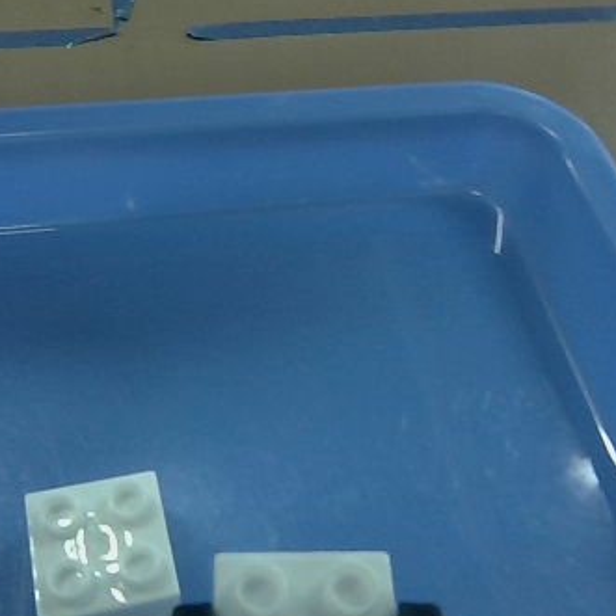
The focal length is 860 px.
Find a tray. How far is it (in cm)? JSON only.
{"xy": [380, 319], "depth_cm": 26.8}
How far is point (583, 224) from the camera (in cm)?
26.4
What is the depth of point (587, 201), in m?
0.26
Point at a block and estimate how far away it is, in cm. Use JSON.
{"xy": [103, 570], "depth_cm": 19.8}
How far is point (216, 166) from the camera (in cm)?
27.9
